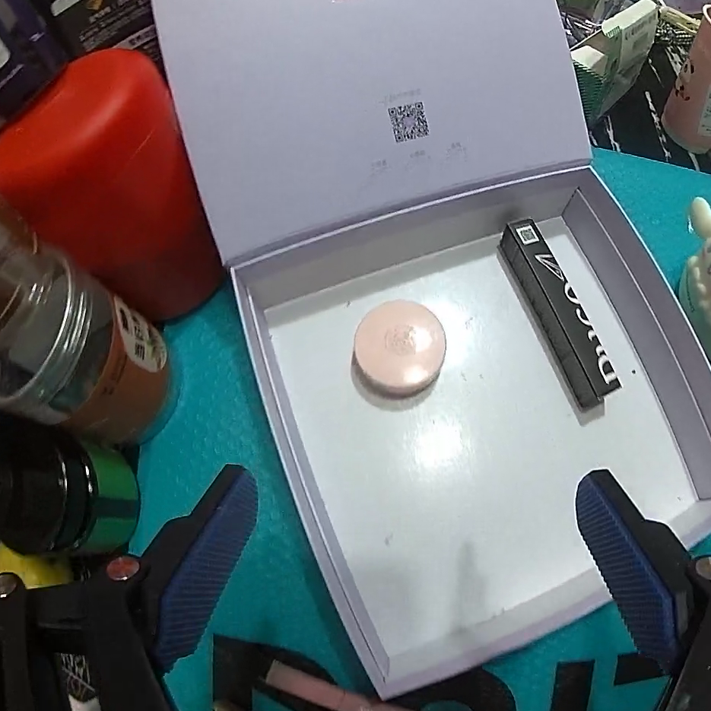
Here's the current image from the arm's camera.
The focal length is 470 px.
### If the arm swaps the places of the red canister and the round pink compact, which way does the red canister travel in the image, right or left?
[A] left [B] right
[B]

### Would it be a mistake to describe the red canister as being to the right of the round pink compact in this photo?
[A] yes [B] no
[A]

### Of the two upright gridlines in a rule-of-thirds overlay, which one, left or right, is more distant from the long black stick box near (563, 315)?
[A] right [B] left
[B]

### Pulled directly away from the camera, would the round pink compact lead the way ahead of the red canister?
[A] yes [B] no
[A]

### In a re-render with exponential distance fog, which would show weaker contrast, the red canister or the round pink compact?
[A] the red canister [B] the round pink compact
[B]

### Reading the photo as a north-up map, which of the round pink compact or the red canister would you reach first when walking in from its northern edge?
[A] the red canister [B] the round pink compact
[A]

